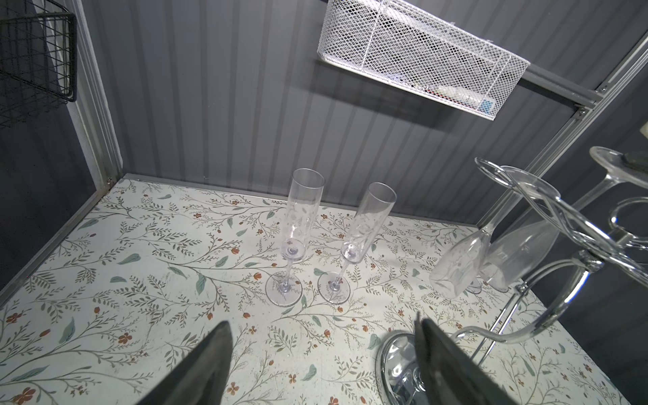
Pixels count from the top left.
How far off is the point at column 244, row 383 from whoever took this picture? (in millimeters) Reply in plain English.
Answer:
The point at column 244, row 383 sits about 321 millimetres away.
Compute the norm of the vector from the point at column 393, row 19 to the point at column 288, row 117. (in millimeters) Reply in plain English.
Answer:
Approximately 286 millimetres.
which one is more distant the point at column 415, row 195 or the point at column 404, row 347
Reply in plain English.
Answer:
The point at column 415, row 195 is further away.
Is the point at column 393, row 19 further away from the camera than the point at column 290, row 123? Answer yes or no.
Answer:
No.
